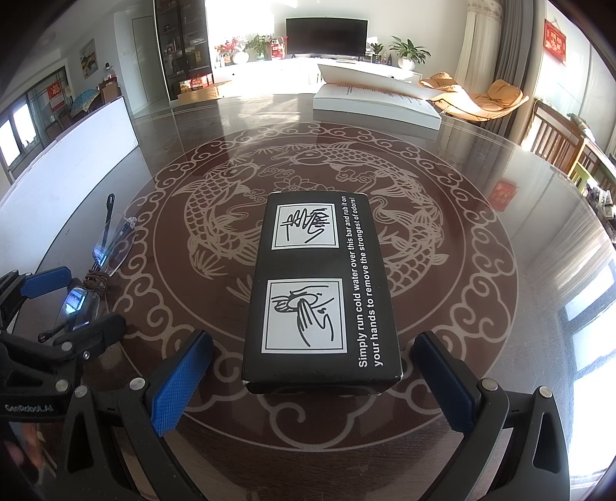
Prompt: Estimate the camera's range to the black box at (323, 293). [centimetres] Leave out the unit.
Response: 9.0

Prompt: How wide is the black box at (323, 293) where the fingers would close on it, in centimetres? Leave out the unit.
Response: 5.4

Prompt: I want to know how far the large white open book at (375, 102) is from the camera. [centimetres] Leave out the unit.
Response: 28.6

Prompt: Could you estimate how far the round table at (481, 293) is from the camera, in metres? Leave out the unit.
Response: 0.125

